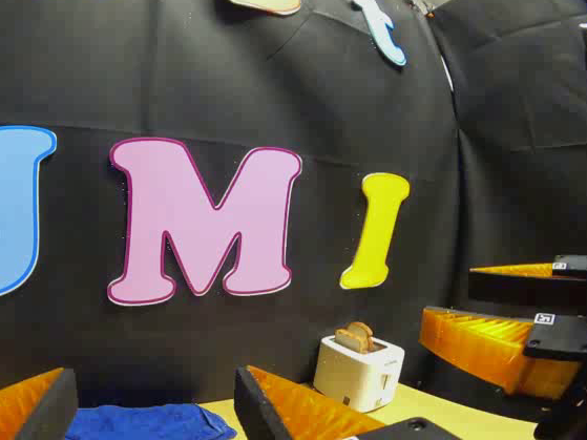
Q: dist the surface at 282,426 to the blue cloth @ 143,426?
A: ~61 cm
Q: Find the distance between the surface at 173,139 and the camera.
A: Looks like 52 cm.
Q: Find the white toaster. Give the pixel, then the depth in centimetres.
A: 359,370, 64 cm
